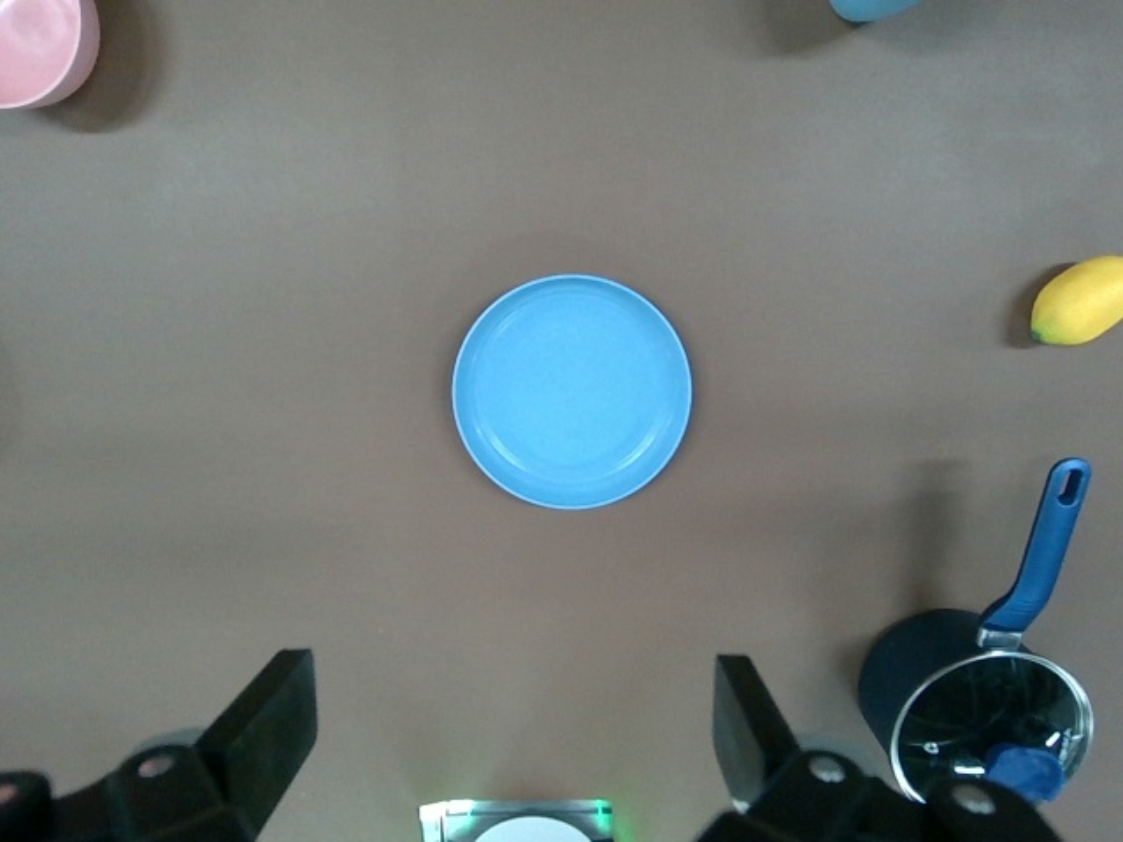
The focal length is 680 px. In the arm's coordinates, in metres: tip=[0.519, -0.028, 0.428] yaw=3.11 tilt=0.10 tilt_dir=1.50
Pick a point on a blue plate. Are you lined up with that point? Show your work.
Blue plate: pixel (571, 378)
Going straight down, the gripper lands at: (550, 388)
Offset right in the image ≈ 0.018 m
Offset up in the image ≈ 0.010 m
Image right, in the arm's axes = (cos(yaw), sin(yaw)) = (cos(3.11), sin(3.11)) = (-1.000, 0.032)
Image up, in the arm's axes = (-sin(yaw), cos(yaw)) = (-0.032, -1.000)
Move = offset right × image right + offset up × image up = 0.018 × (-1.000, 0.032) + 0.010 × (-0.032, -1.000) = (-0.018, -0.009) m
Target = tip + move = (0.519, -0.028) + (-0.018, -0.009) = (0.501, -0.037) m
Length of the move = √((-0.018)² + (-0.009)²) = 0.02012 m
Lined up (within 0.02 m)? 0.02012 ≥ 0.02, so no
